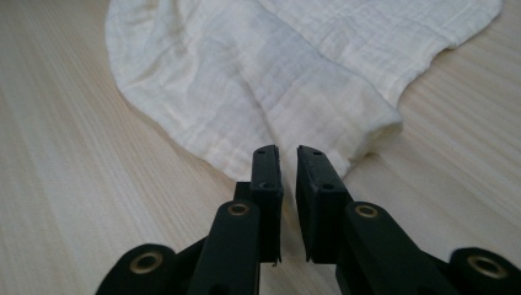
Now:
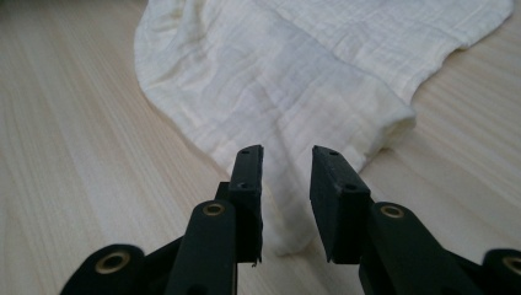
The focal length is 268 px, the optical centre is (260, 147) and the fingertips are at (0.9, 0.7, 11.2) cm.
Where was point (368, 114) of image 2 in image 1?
[353, 117]
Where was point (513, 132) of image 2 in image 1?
[498, 136]
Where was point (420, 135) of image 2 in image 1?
[406, 139]
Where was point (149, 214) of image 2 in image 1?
[117, 223]
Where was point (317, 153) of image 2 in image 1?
[301, 152]
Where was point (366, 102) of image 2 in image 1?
[352, 104]
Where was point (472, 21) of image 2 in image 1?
[461, 19]
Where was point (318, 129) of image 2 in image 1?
[302, 131]
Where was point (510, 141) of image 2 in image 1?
[496, 147]
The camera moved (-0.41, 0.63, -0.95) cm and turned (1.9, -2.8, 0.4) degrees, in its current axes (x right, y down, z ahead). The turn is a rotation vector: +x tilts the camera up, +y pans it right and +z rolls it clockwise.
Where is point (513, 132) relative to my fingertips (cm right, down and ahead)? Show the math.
Same point in image 1: (498, 136)
Lens distortion: small
Without the rotation = (498, 136) rotated by (-1.9, 2.8, -0.4) degrees = (522, 143)
Parallax in y = 143 - 132 = 11 px
Pixels from centre = 143 - 147 = -4 px
Depth = (focal length · move down - pixels from centre · move ahead) / parallax = (268 · 0.63 - (-4) · (-0.95)) / 11 = (168.84 - 3.8) / 11 = 165.04 / 11 = 15.0 cm
Right of the camera ≈ 14.3 cm
Down from the camera ≈ -0.9 cm
Offset = (right, down, depth) - fingertips = (14.3, -0.9, 15.0) - (0.9, 0.7, 11.2) = (13.4, -1.6, 3.8) cm
Between the fingers? no
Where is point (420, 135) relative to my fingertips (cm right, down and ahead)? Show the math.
Same point in image 1: (406, 139)
Lens distortion: small
Without the rotation = (406, 139) rotated by (-1.9, 2.8, -0.4) degrees = (423, 147)
Parallax in y = 147 - 135 = 12 px
Pixels from centre = 147 - 147 = 0 px
Depth = (focal length · move down - pixels from centre · move ahead) / parallax = (268 · 0.63 - 0 · (-0.95)) / 12 = (168.84 - 0) / 12 = 168.84 / 12 = 14.1 cm
Right of the camera = (x - centre x) · depth / focal length = (420 - 260) · 14.1 / 268 = 8.4 cm
Down from the camera = (y - centre y) · depth / focal length = (135 - 147) · 14.1 / 268 = -0.6 cm
Offset = (right, down, depth) - fingertips = (8.4, -0.6, 14.1) - (0.9, 0.7, 11.2) = (7.5, -1.3, 2.9) cm
Between the fingers? no
